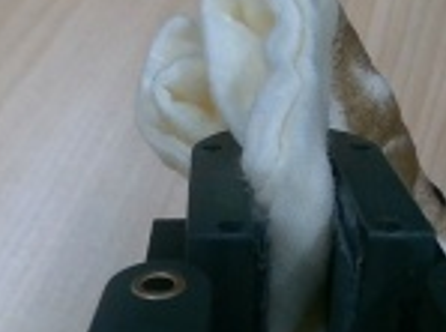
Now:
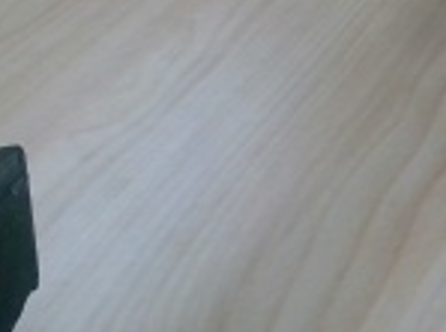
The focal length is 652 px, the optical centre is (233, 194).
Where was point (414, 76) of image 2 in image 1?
[161, 203]
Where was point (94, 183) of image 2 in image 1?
out of view
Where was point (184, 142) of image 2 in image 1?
out of view
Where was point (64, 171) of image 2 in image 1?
out of view
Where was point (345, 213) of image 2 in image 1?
out of view
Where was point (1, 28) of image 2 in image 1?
out of view
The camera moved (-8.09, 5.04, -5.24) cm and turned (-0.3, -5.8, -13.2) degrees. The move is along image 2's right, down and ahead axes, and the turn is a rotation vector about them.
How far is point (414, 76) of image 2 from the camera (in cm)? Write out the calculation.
Same point in image 1: (161, 203)
Lens distortion: small
With the camera's turn undone = (161, 203) rotated by (0.3, 5.8, 13.2) degrees = (227, 191)
Shift in x = 227 - 414 = -187 px
Pixels from centre = 227 - 233 = -6 px
Depth = (focal length * move right - pixels from centre * move ahead) / shift = (652 * (-8.09) - (-6) * (-5.24)) / (-187) = (-5274.68 - 31.44) / (-187) = -5306.12 / (-187) = 28.4 cm
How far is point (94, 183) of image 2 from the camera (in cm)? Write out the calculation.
Same point in image 1: out of view, so can't triangulate
Estimated depth: about 25.7 cm
